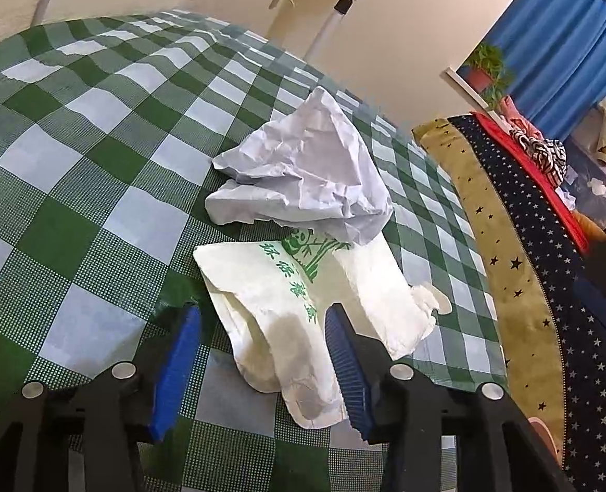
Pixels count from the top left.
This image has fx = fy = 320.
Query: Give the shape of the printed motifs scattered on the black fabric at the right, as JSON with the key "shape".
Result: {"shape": "star"}
Query: Any idea how far the crumpled white paper at (305, 182) is from the green checked tablecloth at (21, 202)?
Result: Approximately 0.123 m.
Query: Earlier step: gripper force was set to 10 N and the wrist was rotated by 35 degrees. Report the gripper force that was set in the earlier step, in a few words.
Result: 10 N
Query: Estimate the camera's range to the spot at (153, 243).
Result: Approximately 0.123 m.
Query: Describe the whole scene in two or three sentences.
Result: A dark gripper with blue pads reaches over a table covered in a green and white checked cloth. In front of it lie a crumpled sheet of white paper and a folded, cream-colored paper item with green printing. Behind the table are a pale wall, a potted plant, a blue curtain and some patterned fabric with stars.
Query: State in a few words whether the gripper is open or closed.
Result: The gripper is open.
Query: Which is further into the scene, the green checked tablecloth at (21, 202) or the spot at (218, 166)?
Result: The spot at (218, 166).
